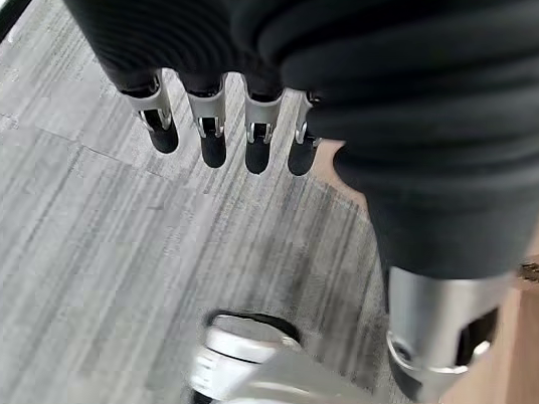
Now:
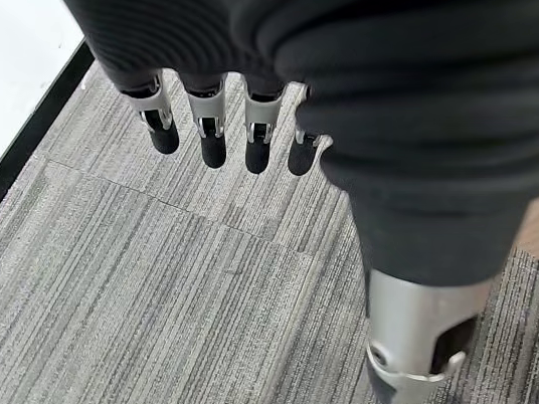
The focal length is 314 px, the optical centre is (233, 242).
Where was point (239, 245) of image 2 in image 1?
[160, 188]
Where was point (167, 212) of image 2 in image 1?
[97, 159]
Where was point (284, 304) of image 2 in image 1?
[193, 229]
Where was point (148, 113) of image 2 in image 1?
on the gripper
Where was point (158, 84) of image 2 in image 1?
on the gripper
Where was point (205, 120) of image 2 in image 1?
on the gripper
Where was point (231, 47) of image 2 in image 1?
on the gripper
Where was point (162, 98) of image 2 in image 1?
on the gripper
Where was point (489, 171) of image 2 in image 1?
on the gripper
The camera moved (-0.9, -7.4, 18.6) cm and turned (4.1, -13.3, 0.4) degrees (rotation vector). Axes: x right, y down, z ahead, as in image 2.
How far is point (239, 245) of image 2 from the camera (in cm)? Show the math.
Same point in image 1: (160, 188)
Lens distortion: small
Corrected for the turn = (160, 188) rotated by (-4.1, 13.3, -0.4) degrees = (234, 212)
Parallax in y = 212 - 245 = -33 px
Pixels from centre = 212 - 242 = -30 px
Depth = (focal length · move down - pixels from centre · move ahead) / parallax = (314 · (-7.4) - (-30) · 18.6) / (-33) = (-2323.6 - (-558)) / (-33) = -1765.6 / (-33) = 53.5 cm
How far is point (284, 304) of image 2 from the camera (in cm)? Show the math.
Same point in image 1: (193, 229)
Lens distortion: small
Corrected for the turn = (193, 229) rotated by (-4.1, 13.3, -0.4) degrees = (266, 252)
Parallax in y = 252 - 304 = -52 px
Pixels from centre = 252 - 242 = 10 px
Depth = (focal length · move down - pixels from centre · move ahead) / parallax = (314 · (-7.4) - 10 · 18.6) / (-52) = (-2323.6 - 186) / (-52) = -2509.6 / (-52) = 48.3 cm
